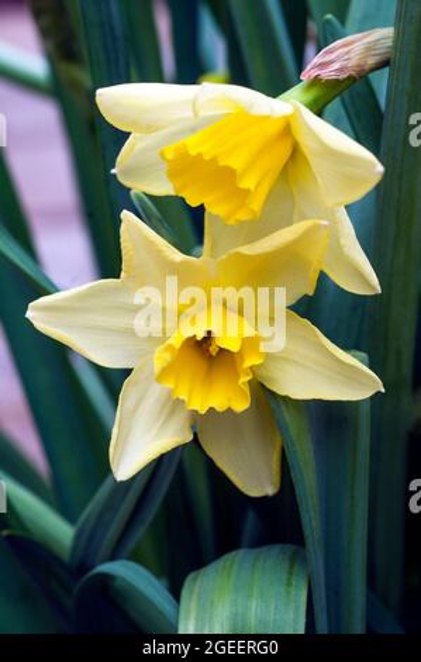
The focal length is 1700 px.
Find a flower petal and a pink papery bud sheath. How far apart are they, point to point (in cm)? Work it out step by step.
Flower petal: at (178, 103), depth: about 32.3 cm
Pink papery bud sheath: at (352, 57), depth: about 34.0 cm
Difference in the image plane: about 3.6 cm
Depth difference = 34.0 - 32.3 = 1.7 cm
Distance = sqrt(difference in the image plane^2 + depth difference^2) = sqrt(3.6^2 + 1.7^2) = 4.0 cm
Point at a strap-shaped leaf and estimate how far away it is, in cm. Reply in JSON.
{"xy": [345, 507], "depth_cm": 36.9}
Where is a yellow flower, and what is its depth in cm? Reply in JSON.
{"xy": [203, 350], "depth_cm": 34.6}
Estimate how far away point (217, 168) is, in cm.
33.1
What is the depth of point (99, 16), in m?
0.398
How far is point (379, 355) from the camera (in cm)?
38.4
